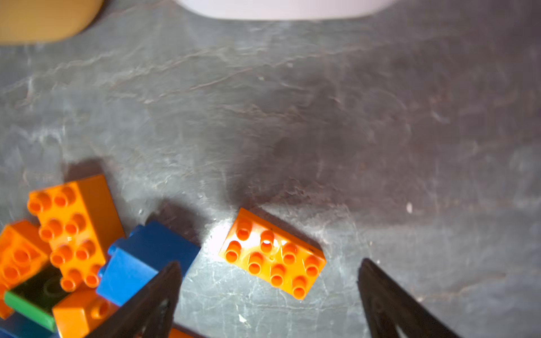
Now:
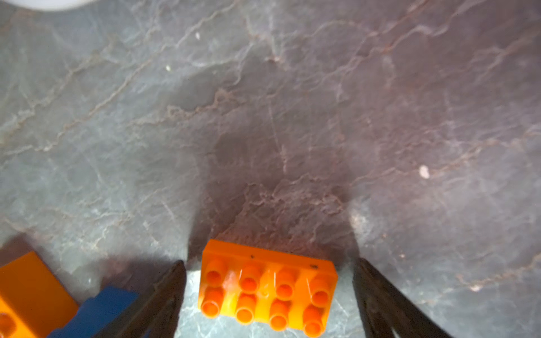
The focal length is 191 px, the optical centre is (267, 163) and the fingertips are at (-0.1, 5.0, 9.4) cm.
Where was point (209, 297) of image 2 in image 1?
[233, 248]
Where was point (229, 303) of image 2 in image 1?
[243, 258]
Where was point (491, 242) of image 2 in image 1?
[438, 269]
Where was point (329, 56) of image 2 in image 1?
[372, 111]
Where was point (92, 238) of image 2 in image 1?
[156, 179]
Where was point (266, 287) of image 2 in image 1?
[274, 254]
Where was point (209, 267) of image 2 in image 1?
[240, 226]
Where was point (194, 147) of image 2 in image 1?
[260, 139]
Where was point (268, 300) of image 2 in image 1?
[272, 263]
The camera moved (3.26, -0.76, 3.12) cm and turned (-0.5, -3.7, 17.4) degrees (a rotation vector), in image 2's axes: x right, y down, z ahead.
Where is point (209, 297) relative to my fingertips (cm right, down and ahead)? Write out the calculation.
Same point in image 1: (233, 248)
Lens distortion: small
Without the rotation = (233, 248) rotated by (0.5, 3.7, -17.4) degrees = (272, 250)
Shift in x = 272 - 209 = 63 px
Pixels from centre = 272 - 267 = 5 px
Depth = (focal length · move right - pixels from centre · move ahead) / shift = (191 · 3.26 - 5 · 3.12) / 63 = (622.66 - 15.6) / 63 = 607.06 / 63 = 9.6 cm
Right of the camera ≈ -2.9 cm
Down from the camera ≈ 6.4 cm
From the fingertips = (right, down, depth) - fingertips = (-2.9, 6.4, 9.6) - (-0.1, 5.0, 9.4) = (-2.8, 1.4, 0.2) cm
Would the fingertips close on that exact spot? maybe
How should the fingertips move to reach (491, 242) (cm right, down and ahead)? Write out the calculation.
Same point in image 1: (438, 269)
Lens distortion: small, but non-square pixels can throw off triangulation
Depth by eye ≈ 9.0 cm
Right of the camera ≈ 10.7 cm
Down from the camera ≈ 3.5 cm
From the fingertips = (right, down, depth) - fingertips = (10.7, 3.5, 9.0) - (-0.1, 5.0, 9.4) = (10.8, -1.5, -0.4) cm
Would the fingertips close on that exact spot? no
